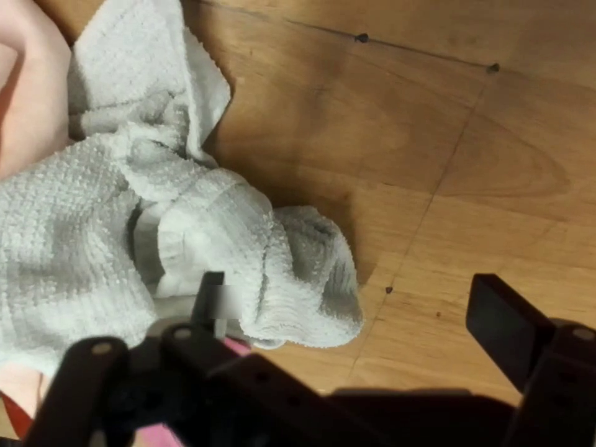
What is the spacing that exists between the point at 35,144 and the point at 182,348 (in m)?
0.17

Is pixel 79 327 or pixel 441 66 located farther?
pixel 441 66

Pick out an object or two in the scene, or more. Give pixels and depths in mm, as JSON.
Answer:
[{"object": "white towel", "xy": [31, 261], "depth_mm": 195}]

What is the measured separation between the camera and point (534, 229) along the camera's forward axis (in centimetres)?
29.1

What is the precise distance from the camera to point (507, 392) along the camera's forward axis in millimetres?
375

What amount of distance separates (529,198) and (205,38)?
0.21 meters

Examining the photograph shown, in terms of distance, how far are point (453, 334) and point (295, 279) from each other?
0.17 metres

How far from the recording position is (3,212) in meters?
0.19

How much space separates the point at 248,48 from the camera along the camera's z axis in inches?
9.24

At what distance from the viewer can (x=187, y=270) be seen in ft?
0.75

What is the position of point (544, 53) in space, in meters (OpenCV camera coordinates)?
(0.120, -0.084, 0.234)

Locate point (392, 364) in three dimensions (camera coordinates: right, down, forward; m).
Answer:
(0.073, 0.110, 0.362)

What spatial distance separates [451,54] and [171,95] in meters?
0.15

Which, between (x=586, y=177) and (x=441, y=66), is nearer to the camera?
(x=441, y=66)

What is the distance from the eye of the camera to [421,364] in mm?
361

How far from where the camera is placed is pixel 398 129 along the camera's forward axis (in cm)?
25.8

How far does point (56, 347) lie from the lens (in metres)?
0.20

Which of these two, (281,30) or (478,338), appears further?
(281,30)
